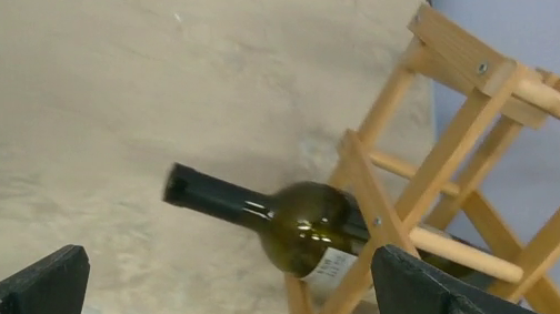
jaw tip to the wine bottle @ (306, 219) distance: 19.7 cm
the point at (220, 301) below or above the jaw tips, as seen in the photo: below
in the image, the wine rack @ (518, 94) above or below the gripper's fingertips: above
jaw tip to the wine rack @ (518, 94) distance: 19.6 cm
